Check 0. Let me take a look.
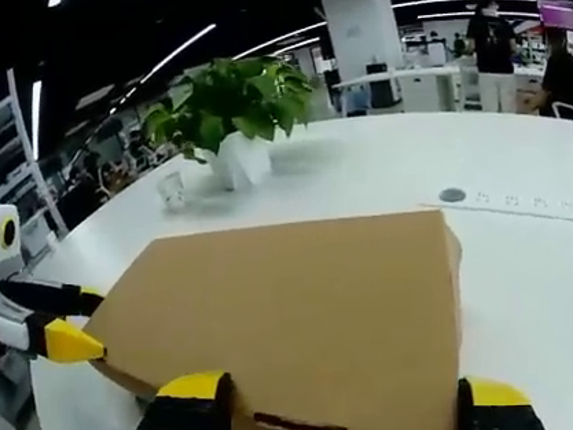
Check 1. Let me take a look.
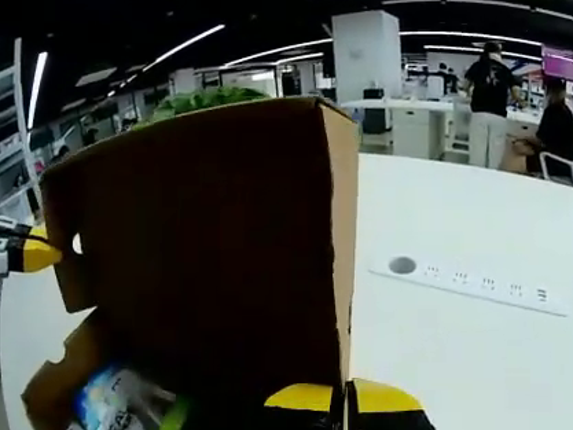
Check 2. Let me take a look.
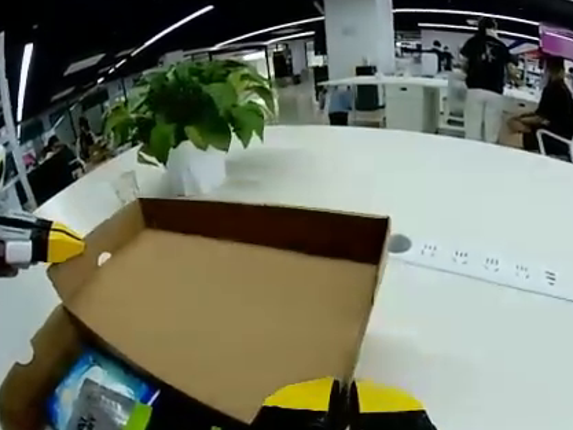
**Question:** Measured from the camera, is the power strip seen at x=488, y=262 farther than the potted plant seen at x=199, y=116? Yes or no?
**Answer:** No.

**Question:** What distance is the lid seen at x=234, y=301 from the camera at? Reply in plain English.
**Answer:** The picture puts the lid seen at x=234, y=301 at a depth of 20.0 cm.

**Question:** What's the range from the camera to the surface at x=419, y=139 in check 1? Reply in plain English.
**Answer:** From where the picture was taken, the surface at x=419, y=139 in check 1 is about 269.7 cm away.

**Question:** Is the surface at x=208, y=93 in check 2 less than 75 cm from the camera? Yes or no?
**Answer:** Yes.

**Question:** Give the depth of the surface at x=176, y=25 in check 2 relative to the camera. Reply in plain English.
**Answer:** Seen from the camera, the surface at x=176, y=25 in check 2 lies at a depth of 446.3 cm.

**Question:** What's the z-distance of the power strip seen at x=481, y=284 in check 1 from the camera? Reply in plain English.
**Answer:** Judging by eye, the power strip seen at x=481, y=284 in check 1 is 31.8 cm from the camera.

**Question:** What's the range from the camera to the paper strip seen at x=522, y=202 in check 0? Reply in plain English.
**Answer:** Seen from the camera, the paper strip seen at x=522, y=202 in check 0 lies at a depth of 28.9 cm.

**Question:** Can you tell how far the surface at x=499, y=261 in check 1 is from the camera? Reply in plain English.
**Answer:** The distance between the lens and the surface at x=499, y=261 in check 1 is 35.0 cm.

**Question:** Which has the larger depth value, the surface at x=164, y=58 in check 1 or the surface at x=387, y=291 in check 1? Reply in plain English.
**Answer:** Between the surface at x=164, y=58 in check 1 and the surface at x=387, y=291 in check 1, the object deeper in the scene is the surface at x=164, y=58 in check 1.

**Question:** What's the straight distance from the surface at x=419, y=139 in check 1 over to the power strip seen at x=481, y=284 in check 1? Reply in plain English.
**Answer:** The actual distance between the surface at x=419, y=139 in check 1 and the power strip seen at x=481, y=284 in check 1 is close to 276.1 cm.

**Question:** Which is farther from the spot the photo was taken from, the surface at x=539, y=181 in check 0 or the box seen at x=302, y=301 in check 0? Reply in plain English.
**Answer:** Between the surface at x=539, y=181 in check 0 and the box seen at x=302, y=301 in check 0, the more distant from the lens is the surface at x=539, y=181 in check 0.

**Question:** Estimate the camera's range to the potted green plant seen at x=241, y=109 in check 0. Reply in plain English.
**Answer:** The camera sees the potted green plant seen at x=241, y=109 in check 0 at a depth of 54.0 cm.

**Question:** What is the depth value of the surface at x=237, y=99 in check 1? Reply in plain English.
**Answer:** Relative to the camera, the surface at x=237, y=99 in check 1 sits at a depth of 57.2 cm.

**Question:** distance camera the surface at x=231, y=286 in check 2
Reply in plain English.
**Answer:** The camera sees the surface at x=231, y=286 in check 2 at a depth of 21.5 cm.

